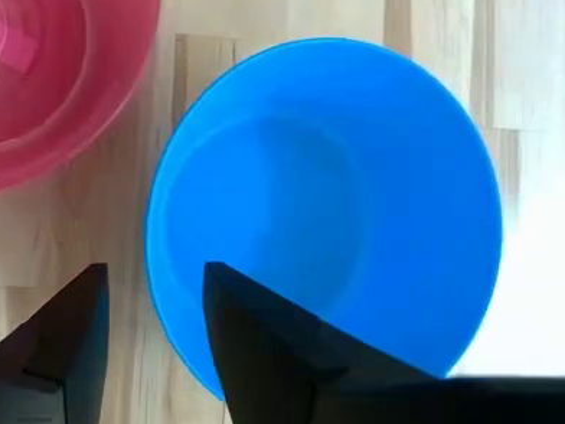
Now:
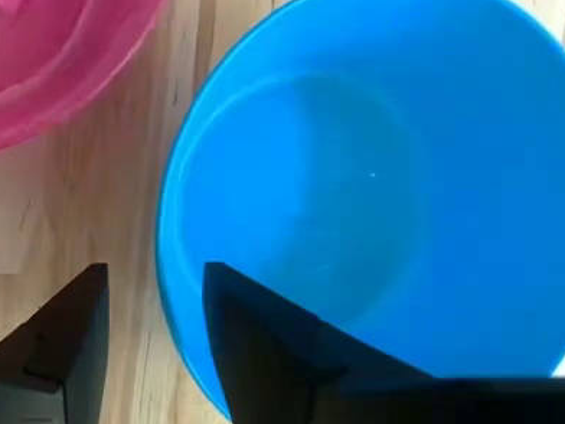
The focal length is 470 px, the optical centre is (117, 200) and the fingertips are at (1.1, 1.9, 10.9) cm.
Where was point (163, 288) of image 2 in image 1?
[152, 293]
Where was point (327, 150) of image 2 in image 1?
[286, 176]
